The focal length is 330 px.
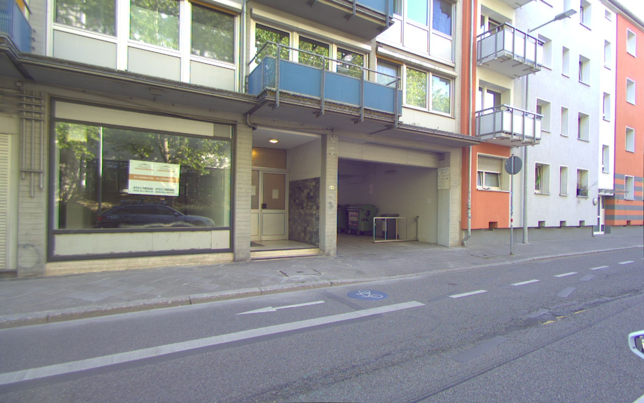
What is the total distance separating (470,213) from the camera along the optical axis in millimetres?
12508

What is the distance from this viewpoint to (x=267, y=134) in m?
9.58

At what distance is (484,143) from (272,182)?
8.31 meters

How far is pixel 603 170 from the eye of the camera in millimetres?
18338

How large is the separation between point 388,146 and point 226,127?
559 cm

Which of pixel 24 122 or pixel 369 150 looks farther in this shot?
pixel 369 150

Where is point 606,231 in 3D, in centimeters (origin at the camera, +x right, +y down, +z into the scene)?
(1616, 154, 1889)

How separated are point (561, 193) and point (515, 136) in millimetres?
6163

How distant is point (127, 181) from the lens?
7.10 metres

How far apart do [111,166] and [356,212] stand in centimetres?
1271

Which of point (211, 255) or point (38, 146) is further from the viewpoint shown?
point (211, 255)

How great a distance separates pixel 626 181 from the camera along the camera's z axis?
20.1 metres

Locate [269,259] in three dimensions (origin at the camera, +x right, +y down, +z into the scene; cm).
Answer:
(-139, 134, 839)

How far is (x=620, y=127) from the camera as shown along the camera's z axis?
19.4 meters

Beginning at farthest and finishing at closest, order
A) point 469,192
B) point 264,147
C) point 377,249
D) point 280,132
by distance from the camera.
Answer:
point 469,192, point 264,147, point 377,249, point 280,132

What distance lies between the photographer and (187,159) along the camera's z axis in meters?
12.2

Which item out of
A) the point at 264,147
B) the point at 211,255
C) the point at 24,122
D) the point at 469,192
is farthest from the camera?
the point at 469,192

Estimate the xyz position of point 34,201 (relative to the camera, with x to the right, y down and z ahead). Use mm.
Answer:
(-5472, -38, 6220)

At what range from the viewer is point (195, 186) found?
41.9ft

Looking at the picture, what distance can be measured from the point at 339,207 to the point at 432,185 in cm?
509

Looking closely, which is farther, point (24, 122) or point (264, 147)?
point (264, 147)

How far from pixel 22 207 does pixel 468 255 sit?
11039mm

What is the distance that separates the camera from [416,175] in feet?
44.7
